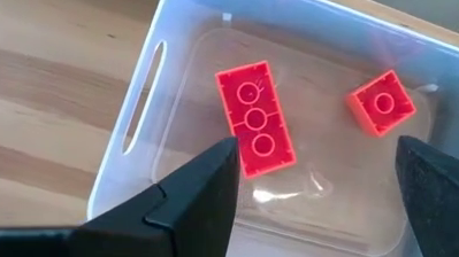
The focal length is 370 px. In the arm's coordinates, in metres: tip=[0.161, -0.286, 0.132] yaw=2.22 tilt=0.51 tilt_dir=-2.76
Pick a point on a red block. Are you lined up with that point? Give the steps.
Red block: pixel (254, 116)
Going straight down, the gripper lands at: (275, 143)
Error right in the picture: about -0.012 m
Error up in the picture: about 0.017 m
Picture right, in the arm's axes = (cos(yaw), sin(yaw)) = (cos(2.22), sin(2.22)) = (-0.605, 0.797)
Picture up, in the arm's axes = (-sin(yaw), cos(yaw)) = (-0.797, -0.605)
Move = error right * picture right + error up * picture up = -0.012 * (-0.605, 0.797) + 0.017 * (-0.797, -0.605) = (-0.006, -0.020) m
Target = tip + move = (0.161, -0.286) + (-0.006, -0.020) = (0.155, -0.306) m
Length of the move = sqrt((-0.006)^2 + (-0.020)^2) = 0.021 m
Lined up (within 0.02 m)? 0.021 >= 0.02, so no
